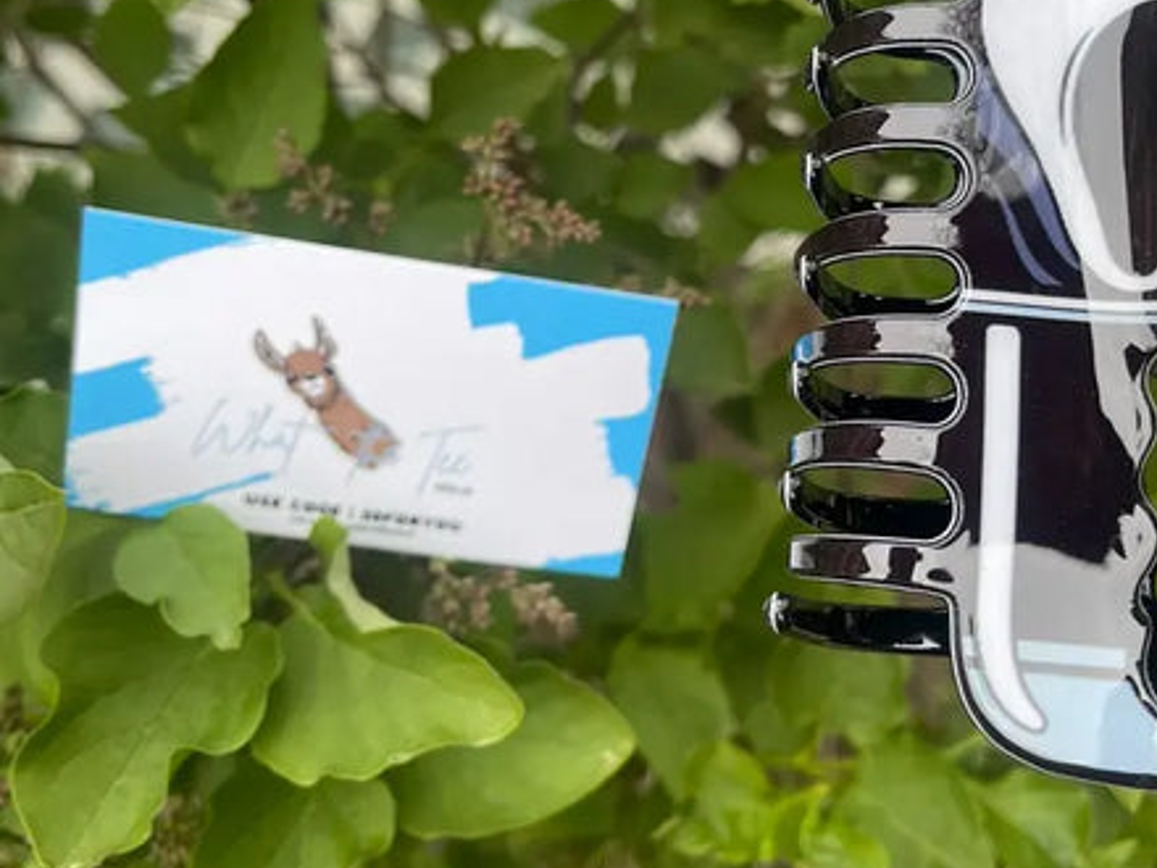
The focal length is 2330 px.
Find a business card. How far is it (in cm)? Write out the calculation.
Pixel: (361, 393)
Edge pixels: (77, 351), (645, 440)
Size in pixels = √((645 − 77)² + (440 − 351)²) = 575 px
True size ≈ 8.5 cm
Depth = focal length × true size ÷ size in pixels = 2330 × 8.5 ÷ 575 = 34.4 cm
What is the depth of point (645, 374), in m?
0.347
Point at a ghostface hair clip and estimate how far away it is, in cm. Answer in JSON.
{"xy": [1024, 206], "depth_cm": 29.6}
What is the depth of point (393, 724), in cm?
31.4
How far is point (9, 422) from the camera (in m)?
0.333
